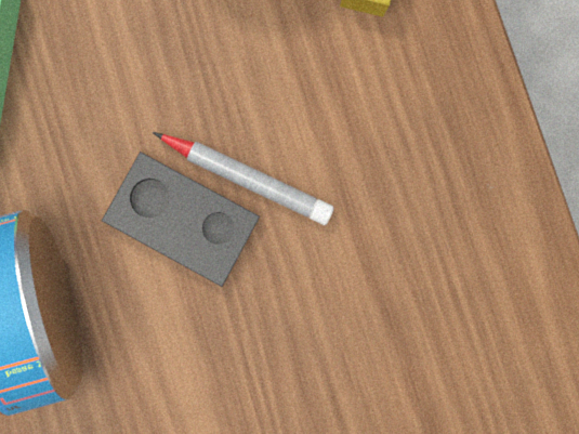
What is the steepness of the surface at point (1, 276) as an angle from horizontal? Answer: About 19 degrees
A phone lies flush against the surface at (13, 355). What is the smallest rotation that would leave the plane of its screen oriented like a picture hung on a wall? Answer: About 66 degrees
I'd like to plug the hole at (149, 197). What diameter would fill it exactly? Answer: About 0.02m
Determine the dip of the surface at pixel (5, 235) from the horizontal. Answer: About 47 degrees
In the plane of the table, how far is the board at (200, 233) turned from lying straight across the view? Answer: About 28 degrees
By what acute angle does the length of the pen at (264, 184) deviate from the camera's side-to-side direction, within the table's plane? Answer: About 25 degrees
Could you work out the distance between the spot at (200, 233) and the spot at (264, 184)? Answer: About 0.04m
